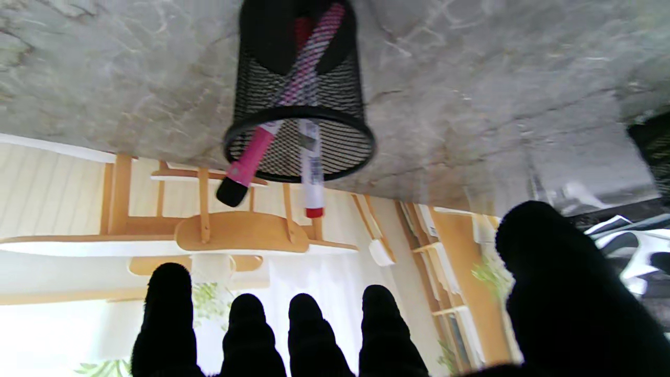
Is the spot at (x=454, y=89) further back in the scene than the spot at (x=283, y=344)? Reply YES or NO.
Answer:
NO
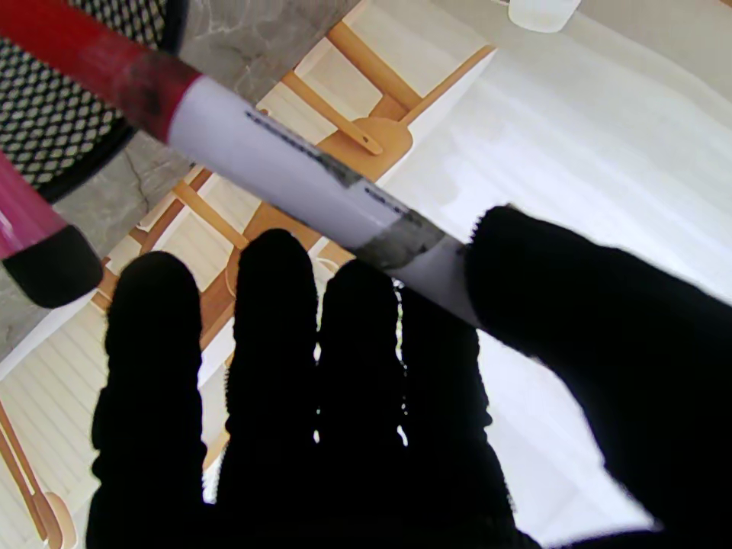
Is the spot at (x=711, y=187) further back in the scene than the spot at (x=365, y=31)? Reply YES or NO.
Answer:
NO
